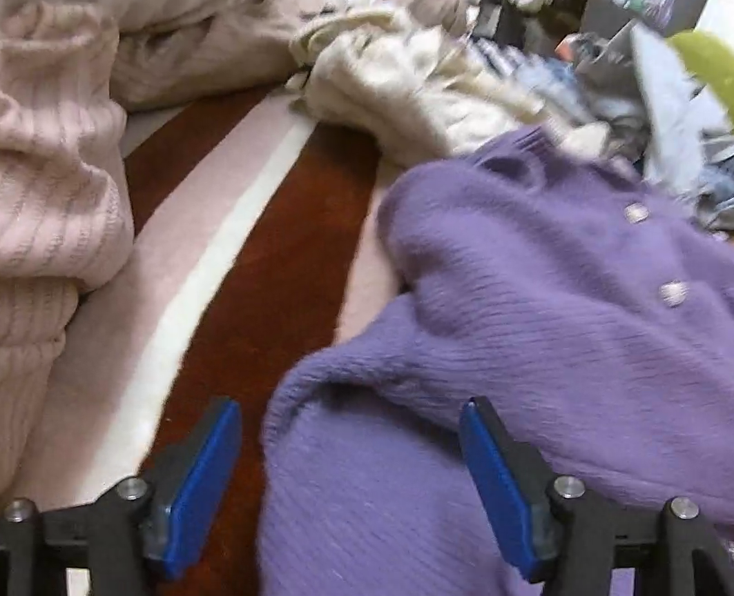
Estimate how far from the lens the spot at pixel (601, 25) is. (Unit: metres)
1.006

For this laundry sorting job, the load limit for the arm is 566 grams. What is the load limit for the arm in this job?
566 grams

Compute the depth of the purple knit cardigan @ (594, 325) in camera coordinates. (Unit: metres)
0.176

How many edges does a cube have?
A cube has twelve edges.

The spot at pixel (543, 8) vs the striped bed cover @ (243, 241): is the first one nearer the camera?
no

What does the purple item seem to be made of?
Knitted yarn

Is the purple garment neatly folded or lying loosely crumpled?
Loosely crumpled

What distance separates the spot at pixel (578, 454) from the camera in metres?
0.155

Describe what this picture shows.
A gripper with two blue-padded fingers is over a purple knit garment on a brown, pink and white striped fabric, with other cloth items piled around it.

